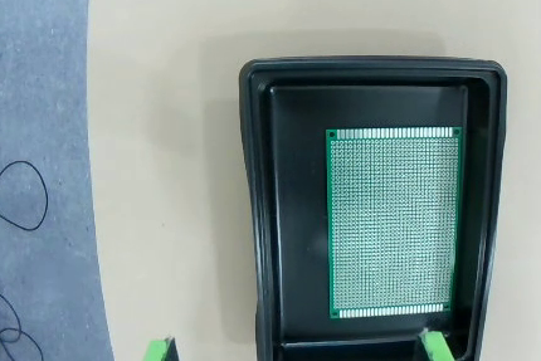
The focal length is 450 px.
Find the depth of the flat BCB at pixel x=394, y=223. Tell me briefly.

The distance from the camera to the flat BCB at pixel x=394, y=223 is 26.4 centimeters.

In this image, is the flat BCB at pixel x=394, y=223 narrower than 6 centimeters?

No.

